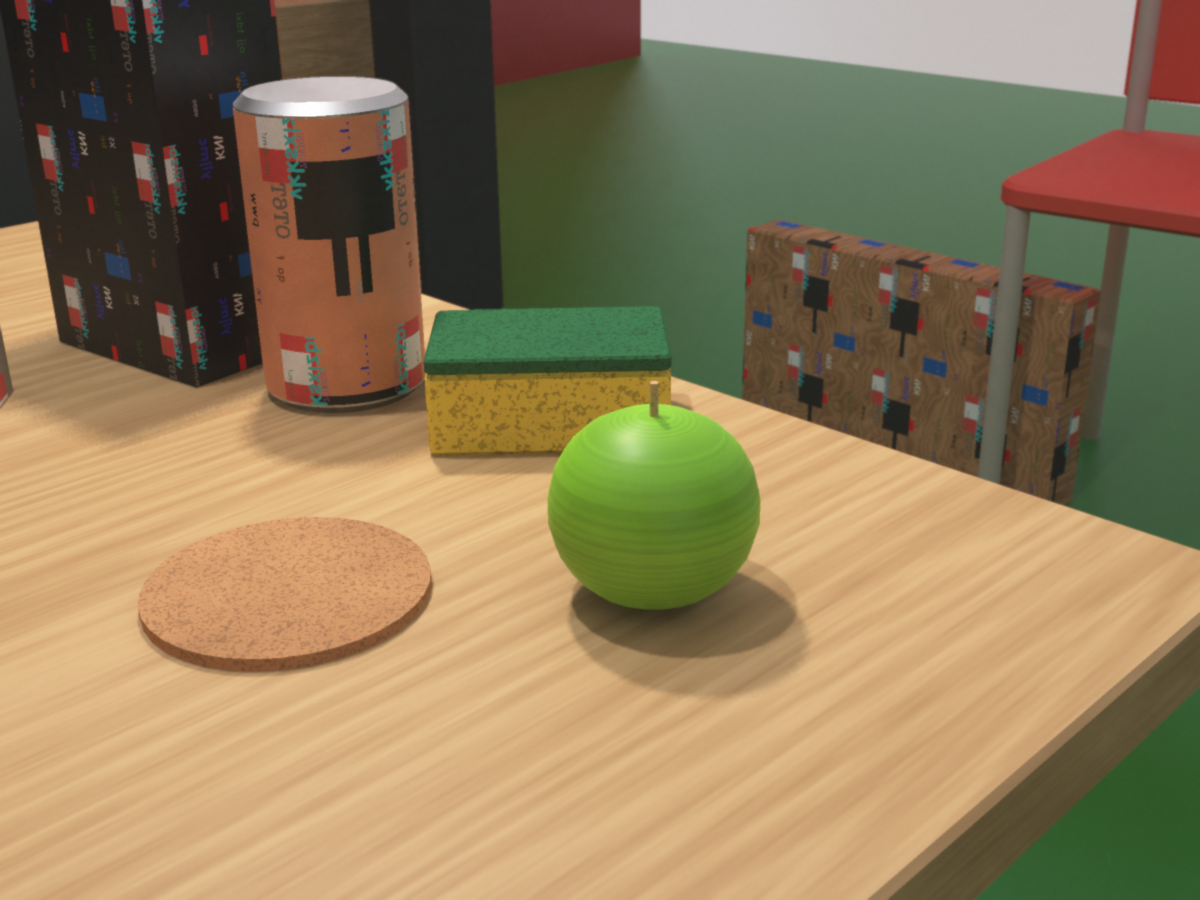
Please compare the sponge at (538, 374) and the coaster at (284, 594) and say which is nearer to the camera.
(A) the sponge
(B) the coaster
B
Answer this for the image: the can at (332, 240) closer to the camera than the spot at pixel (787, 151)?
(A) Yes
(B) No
A
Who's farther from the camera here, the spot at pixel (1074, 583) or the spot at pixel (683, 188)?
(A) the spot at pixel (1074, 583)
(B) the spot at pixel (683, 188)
B
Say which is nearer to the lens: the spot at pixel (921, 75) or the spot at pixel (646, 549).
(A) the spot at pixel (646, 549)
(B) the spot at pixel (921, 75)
A
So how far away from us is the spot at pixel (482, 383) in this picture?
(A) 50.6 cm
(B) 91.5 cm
A
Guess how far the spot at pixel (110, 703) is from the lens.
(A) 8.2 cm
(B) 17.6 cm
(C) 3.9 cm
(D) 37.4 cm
D
